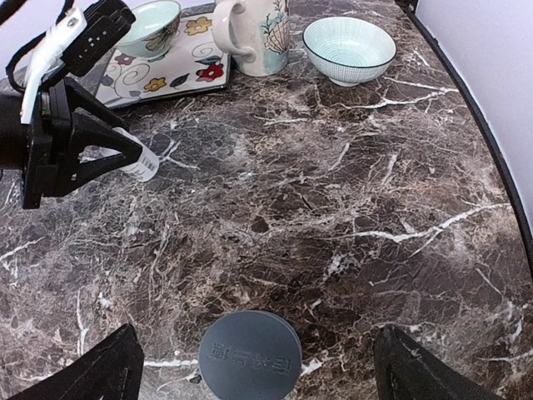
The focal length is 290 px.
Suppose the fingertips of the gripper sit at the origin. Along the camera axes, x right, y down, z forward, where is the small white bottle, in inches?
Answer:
(-4.2, -3.1, 6.1)
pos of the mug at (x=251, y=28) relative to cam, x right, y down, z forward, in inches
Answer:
(-0.3, -7.4, 10.8)
